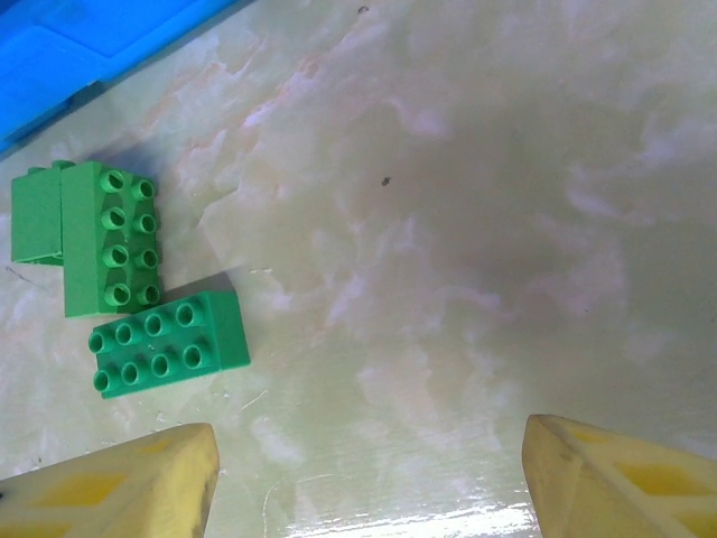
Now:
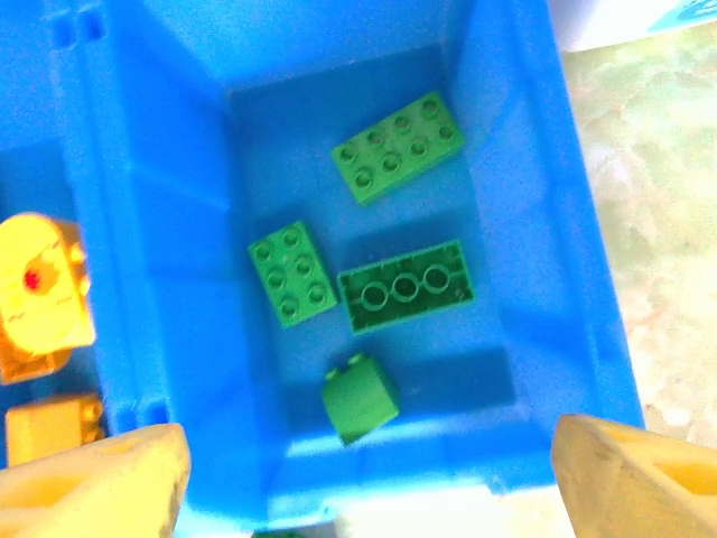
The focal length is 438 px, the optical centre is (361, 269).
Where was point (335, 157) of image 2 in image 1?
out of view
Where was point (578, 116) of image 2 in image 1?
out of view
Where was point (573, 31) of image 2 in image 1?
out of view
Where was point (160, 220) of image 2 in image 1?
out of view
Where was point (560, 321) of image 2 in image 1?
out of view
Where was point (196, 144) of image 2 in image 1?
out of view
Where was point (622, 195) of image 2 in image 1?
out of view
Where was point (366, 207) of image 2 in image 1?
out of view
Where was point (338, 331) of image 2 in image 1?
out of view
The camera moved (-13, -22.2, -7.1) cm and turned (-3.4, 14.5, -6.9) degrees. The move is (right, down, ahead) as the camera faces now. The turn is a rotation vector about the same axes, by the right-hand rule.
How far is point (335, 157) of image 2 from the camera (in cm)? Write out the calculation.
Same point in image 1: out of view, so can't triangulate
Depth ≈ 22.9 cm
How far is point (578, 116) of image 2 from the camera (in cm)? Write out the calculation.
Same point in image 1: out of view, so can't triangulate
Depth ≈ 23.8 cm
